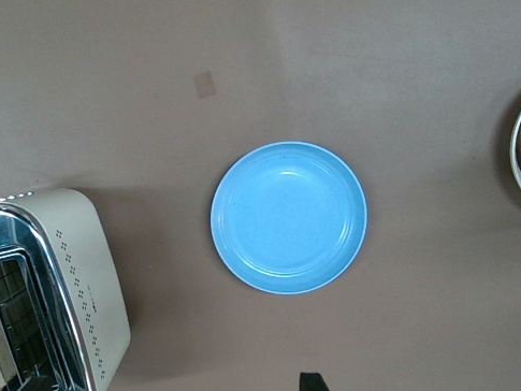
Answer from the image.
The blue plate near column 289, row 216 is approximately 7.9 in in width.
Of the toaster near column 19, row 302 and the blue plate near column 289, row 216, the one farther from the camera is the blue plate.
A string stretched from the toaster near column 19, row 302 to the blue plate near column 289, row 216 would measure 13.3 in.
